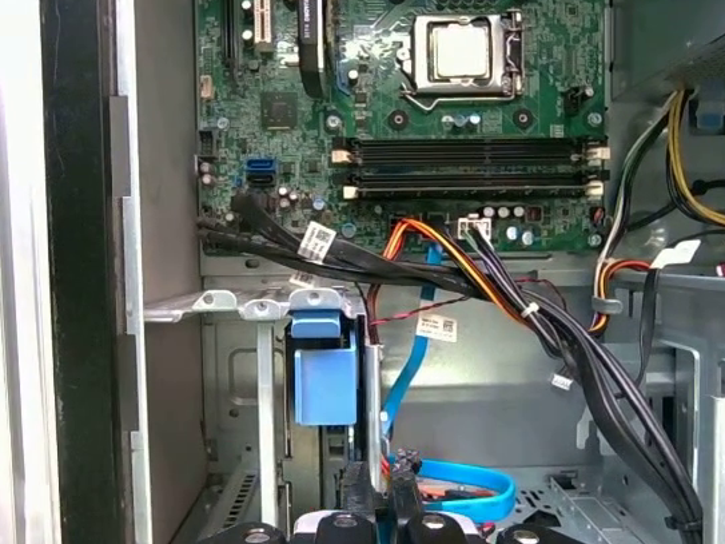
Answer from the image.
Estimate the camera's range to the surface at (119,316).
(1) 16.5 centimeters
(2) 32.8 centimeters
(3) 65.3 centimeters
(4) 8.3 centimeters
(1) 16.5 centimeters
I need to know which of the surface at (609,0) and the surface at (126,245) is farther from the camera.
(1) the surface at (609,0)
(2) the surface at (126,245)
(1) the surface at (609,0)
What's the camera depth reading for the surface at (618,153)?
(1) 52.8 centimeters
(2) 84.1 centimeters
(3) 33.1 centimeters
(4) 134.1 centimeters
(3) 33.1 centimeters
